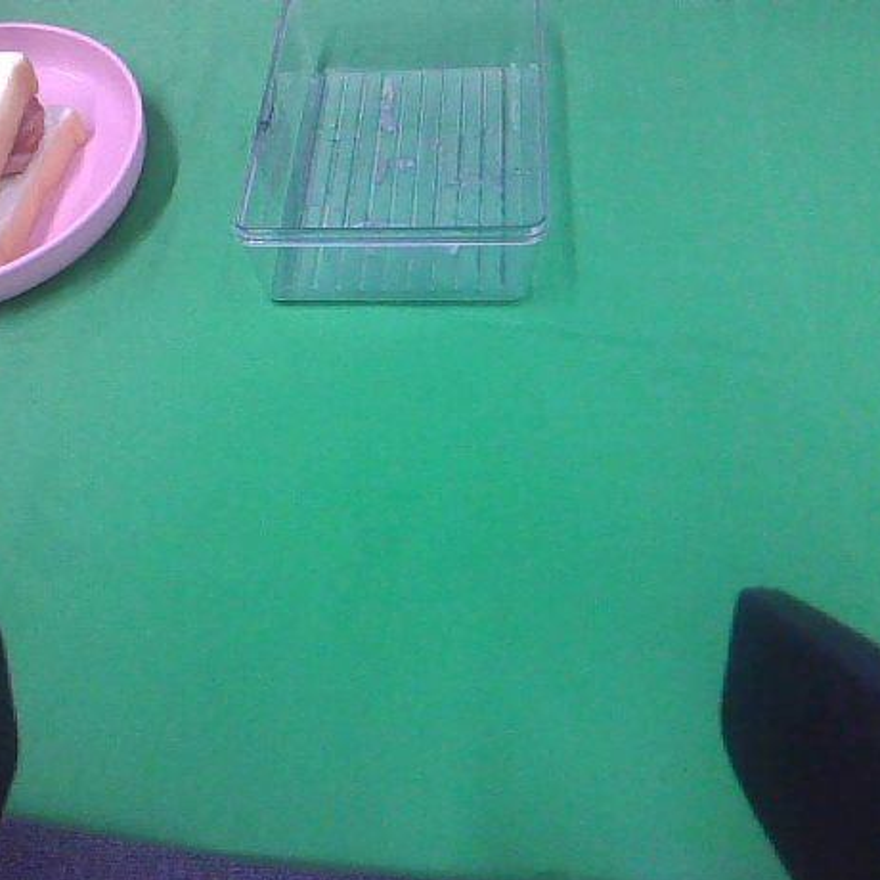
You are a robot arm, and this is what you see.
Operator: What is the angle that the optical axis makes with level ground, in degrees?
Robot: 57
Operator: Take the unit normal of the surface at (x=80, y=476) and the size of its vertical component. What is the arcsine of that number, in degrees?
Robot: 90
